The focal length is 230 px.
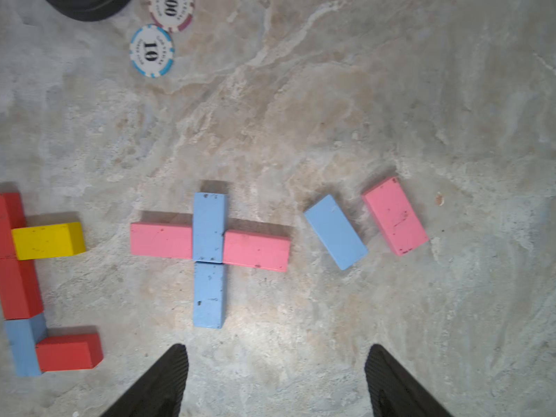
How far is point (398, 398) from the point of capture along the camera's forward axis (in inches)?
2.66

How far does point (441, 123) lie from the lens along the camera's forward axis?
21.0 cm

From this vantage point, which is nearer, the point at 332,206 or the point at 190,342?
the point at 332,206

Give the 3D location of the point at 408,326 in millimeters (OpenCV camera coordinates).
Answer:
(128, 108, 227)

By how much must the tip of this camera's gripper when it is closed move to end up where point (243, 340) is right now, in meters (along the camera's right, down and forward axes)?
(-0.035, 0.074, 0.145)

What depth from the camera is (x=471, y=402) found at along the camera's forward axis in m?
0.229

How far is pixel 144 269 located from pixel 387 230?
0.241 metres

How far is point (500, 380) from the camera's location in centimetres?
22.6

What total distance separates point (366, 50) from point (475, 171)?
0.138 metres

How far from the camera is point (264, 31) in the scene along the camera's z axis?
0.213 metres

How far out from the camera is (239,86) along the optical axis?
0.218 m

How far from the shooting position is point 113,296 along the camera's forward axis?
0.243 metres

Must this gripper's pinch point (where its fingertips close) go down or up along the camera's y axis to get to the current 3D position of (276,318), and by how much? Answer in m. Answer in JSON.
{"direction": "down", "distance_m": 0.050}

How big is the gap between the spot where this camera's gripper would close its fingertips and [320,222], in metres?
0.130

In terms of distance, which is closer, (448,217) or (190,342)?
(448,217)

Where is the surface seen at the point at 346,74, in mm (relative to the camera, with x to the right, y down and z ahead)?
(60, -109, 212)

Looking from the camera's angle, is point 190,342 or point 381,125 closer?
point 381,125

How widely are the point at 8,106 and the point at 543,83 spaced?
1.602 ft

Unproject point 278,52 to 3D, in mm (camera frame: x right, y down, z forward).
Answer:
(0, -128, 214)

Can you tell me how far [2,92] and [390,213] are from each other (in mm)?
386

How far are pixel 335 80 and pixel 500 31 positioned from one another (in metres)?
0.136

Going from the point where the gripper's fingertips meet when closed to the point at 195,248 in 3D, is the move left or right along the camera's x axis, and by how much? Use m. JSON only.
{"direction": "left", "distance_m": 0.077}

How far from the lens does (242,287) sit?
0.234 meters

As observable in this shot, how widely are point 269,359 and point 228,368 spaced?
0.148ft

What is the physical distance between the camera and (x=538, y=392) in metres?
0.225
